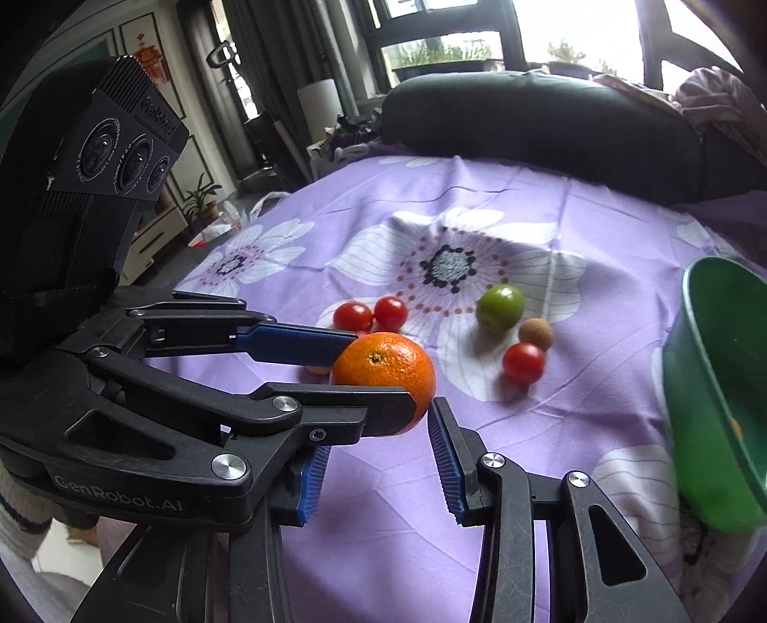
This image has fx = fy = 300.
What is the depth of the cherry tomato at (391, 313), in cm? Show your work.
True size ≈ 2.6 cm
Edges: (373, 312), (407, 315)
Size in the image = √((407 - 373)² + (315 - 312)²) = 34 px
Depth = focal length · true size / size in the image = 300 · 2.6 / 34 = 22.9 cm
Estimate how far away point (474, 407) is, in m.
0.169
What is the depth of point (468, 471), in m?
0.070
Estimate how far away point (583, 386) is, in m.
0.148
